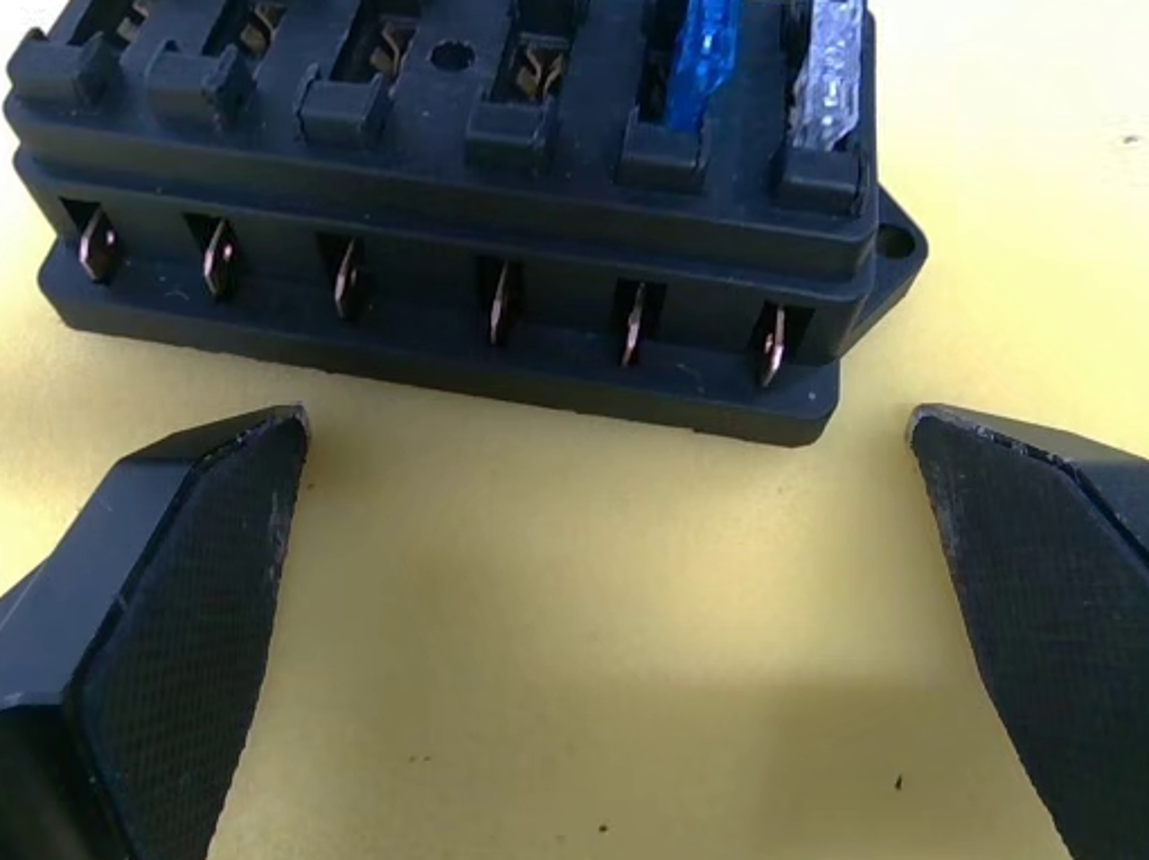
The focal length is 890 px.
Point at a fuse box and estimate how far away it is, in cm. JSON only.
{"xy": [460, 190], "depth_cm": 8.4}
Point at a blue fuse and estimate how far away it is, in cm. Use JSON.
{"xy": [706, 28], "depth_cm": 8.6}
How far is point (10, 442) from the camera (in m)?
0.10
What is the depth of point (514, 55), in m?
0.09
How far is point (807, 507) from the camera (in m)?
0.10
